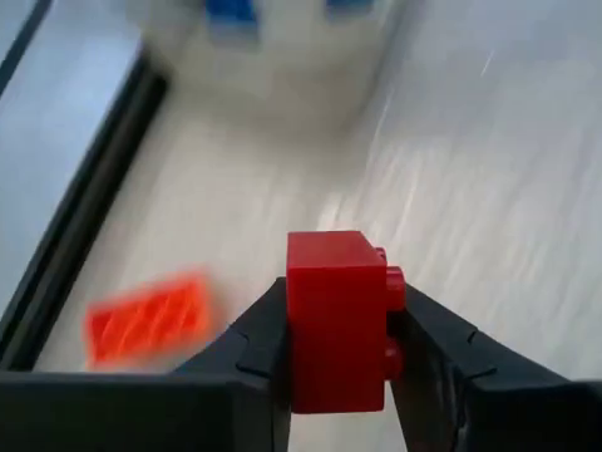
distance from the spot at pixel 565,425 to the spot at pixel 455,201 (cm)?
19.3 cm
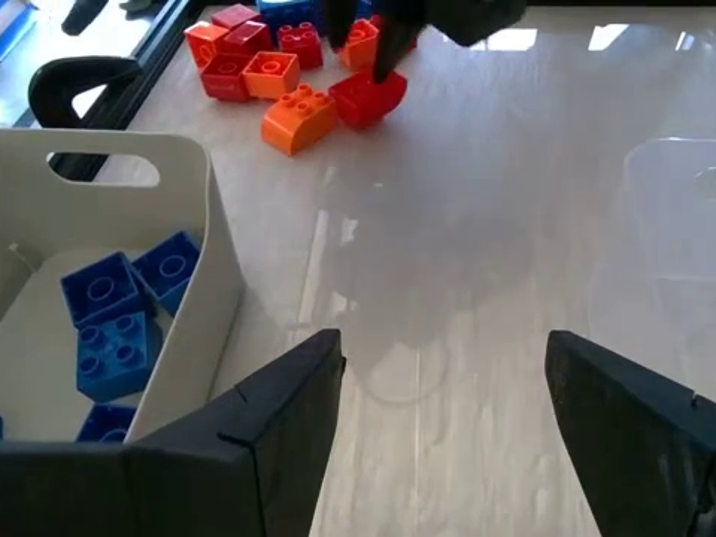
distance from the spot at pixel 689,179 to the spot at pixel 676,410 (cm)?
18.2 cm
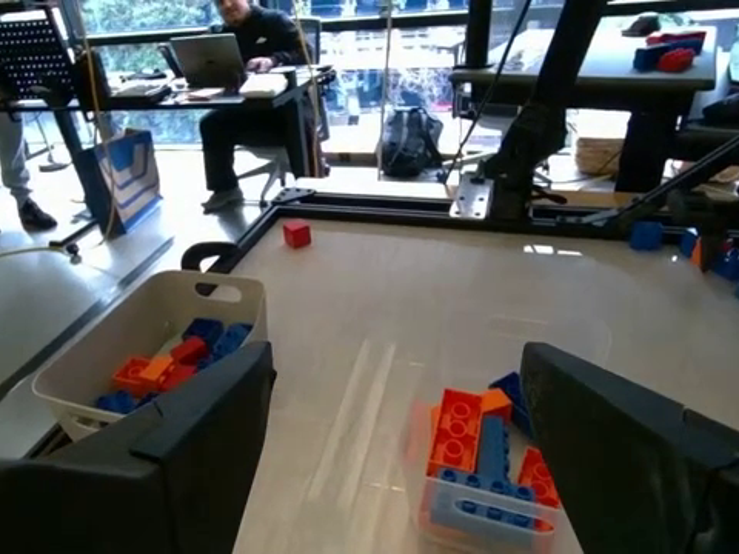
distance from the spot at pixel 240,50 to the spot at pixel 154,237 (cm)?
111.8 cm
